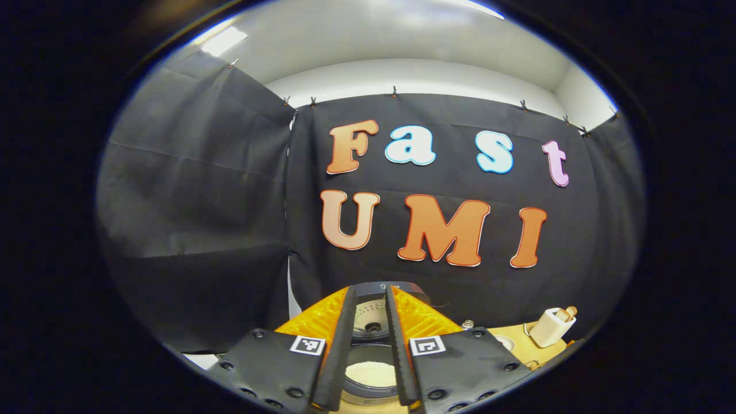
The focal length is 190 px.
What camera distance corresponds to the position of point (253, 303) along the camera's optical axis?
686 millimetres

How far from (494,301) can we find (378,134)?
41.68 inches

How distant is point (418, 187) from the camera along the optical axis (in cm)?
74.5

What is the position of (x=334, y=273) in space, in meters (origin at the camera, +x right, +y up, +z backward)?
(-0.182, -0.383, -0.899)

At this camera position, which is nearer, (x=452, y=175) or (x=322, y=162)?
(x=452, y=175)

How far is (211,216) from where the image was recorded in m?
0.535

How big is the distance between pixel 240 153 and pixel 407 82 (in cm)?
101.8

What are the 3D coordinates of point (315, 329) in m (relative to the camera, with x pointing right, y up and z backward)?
(-0.031, -0.078, -0.082)

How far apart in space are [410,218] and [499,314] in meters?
0.703

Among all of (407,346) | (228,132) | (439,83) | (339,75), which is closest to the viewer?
(407,346)

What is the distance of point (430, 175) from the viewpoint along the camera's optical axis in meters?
0.736

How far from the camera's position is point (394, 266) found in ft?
2.475

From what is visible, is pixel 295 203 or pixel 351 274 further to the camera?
pixel 295 203

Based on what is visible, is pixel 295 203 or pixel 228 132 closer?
pixel 228 132

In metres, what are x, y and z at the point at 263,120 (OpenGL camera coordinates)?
(-0.572, 0.550, -0.766)

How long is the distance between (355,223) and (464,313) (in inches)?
27.90

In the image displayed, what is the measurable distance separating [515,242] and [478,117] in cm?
69.0

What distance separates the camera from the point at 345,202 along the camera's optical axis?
857 millimetres

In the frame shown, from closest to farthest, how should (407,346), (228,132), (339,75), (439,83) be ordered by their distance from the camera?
(407,346) < (228,132) < (439,83) < (339,75)

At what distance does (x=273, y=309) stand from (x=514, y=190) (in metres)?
1.418

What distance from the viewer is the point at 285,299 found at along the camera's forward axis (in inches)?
36.63

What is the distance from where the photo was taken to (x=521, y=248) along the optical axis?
1.884ft

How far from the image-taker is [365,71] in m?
0.894
